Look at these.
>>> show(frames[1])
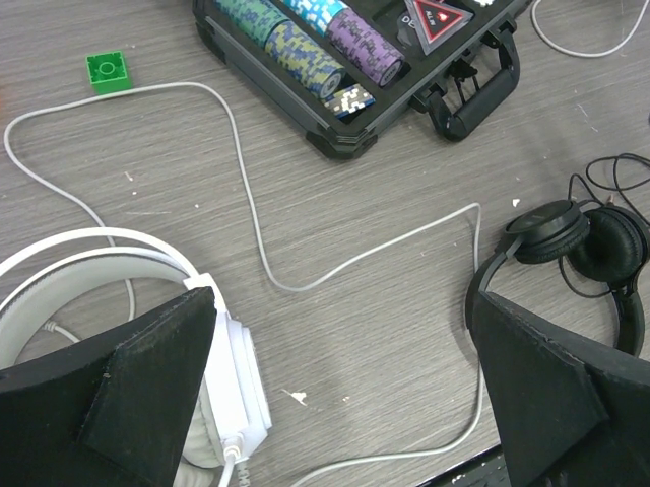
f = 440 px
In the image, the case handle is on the right.
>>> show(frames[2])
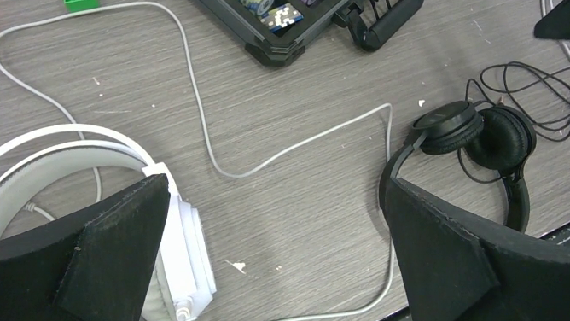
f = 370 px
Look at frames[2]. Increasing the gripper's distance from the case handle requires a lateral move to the left.
